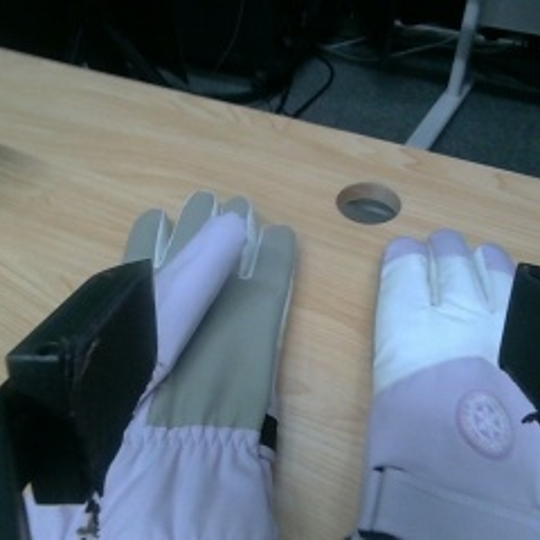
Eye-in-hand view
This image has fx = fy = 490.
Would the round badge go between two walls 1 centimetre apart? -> No
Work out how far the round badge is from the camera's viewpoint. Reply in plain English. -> From the lens, the round badge is about 22 centimetres away.
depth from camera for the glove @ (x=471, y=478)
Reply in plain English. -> The glove @ (x=471, y=478) is at a depth of 21 centimetres.
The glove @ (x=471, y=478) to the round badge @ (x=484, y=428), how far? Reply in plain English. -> Measured in 3D, the distance from the glove @ (x=471, y=478) to the round badge @ (x=484, y=428) is 2 centimetres.
